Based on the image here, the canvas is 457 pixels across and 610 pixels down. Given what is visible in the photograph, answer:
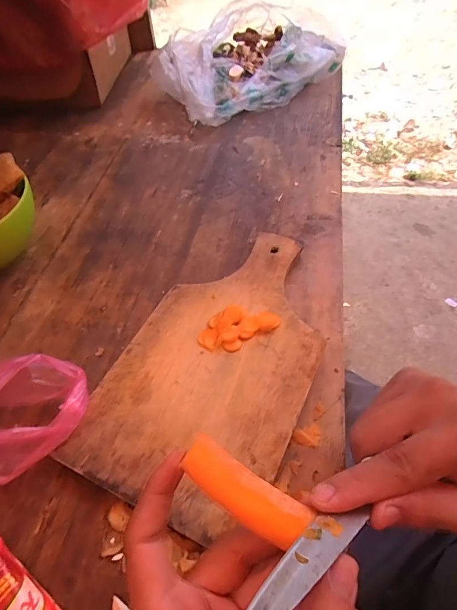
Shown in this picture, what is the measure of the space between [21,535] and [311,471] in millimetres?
216

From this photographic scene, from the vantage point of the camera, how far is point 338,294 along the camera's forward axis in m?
0.38

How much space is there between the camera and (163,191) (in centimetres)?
49.9

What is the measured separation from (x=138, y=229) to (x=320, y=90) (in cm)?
42.1

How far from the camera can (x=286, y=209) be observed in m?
0.47

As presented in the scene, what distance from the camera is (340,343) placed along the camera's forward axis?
0.35m

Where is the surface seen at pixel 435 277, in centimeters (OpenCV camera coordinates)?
(76.0, -10.0, 137.9)

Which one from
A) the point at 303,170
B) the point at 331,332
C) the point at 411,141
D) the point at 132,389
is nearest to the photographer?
the point at 132,389

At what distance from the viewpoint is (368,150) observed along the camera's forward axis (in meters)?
1.90

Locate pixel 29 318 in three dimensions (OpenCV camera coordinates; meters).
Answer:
(-0.204, 0.014, 0.382)

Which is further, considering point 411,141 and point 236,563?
point 411,141

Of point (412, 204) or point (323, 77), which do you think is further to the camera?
point (412, 204)

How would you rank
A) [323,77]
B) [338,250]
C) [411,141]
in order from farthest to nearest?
[411,141] → [323,77] → [338,250]

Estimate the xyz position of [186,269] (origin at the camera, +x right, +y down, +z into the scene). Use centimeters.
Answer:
(-4.7, -3.9, 41.6)

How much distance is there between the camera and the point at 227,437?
291mm

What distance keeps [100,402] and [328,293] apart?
24.2 cm

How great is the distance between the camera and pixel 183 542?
25.6 centimetres

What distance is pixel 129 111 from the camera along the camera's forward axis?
2.046 ft

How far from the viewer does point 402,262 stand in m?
1.43

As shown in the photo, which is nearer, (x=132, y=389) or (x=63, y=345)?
(x=132, y=389)

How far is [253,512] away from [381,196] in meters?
1.74

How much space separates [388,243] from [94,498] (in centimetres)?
147.9

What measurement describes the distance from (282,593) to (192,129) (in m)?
0.59
